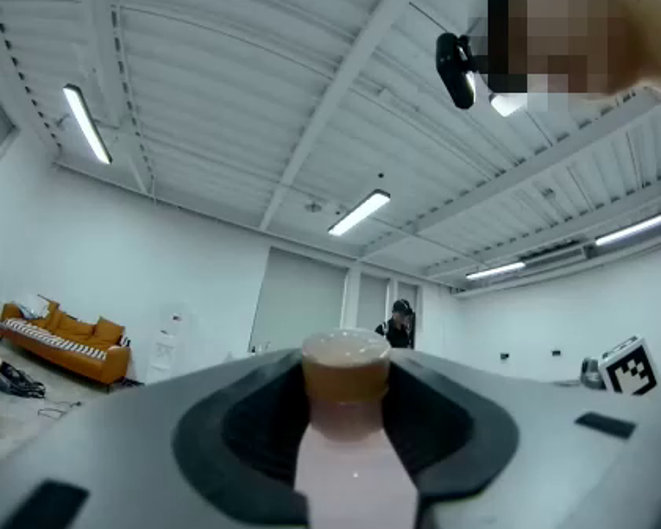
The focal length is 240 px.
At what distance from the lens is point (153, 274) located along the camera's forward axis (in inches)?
114.13

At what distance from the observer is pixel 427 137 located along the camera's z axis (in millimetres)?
1728

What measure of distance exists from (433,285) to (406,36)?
4.849 m

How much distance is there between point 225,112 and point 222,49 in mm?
596

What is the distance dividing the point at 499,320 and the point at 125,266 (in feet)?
21.824

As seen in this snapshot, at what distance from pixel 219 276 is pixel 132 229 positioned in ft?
4.767

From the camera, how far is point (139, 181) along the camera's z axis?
257.6 cm

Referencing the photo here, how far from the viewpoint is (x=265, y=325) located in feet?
11.572

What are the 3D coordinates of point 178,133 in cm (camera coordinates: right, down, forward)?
(-156.2, -129.0, 197.0)

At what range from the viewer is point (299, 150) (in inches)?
74.84

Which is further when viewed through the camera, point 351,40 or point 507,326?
point 507,326

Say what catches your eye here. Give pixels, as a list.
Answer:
- tan cap (345, 367)
- bottle (351, 498)

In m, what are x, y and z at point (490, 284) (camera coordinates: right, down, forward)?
(3.394, 0.489, 4.507)

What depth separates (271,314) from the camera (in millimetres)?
3604

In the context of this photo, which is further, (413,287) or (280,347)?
(413,287)

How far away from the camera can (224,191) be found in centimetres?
295.8

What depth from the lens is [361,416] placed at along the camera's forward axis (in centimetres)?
9.1
